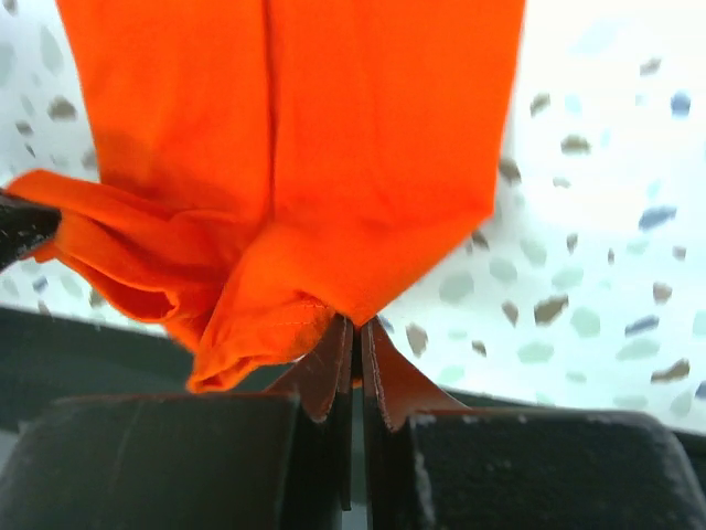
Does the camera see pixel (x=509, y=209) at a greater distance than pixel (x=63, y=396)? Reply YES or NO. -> NO
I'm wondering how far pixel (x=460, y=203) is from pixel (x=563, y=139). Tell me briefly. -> ~5.5 centimetres
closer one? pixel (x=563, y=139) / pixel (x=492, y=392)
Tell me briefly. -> Looks like pixel (x=563, y=139).
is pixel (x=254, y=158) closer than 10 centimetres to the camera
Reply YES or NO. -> NO
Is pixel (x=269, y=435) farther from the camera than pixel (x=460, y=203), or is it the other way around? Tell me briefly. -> Pixel (x=460, y=203) is further away.
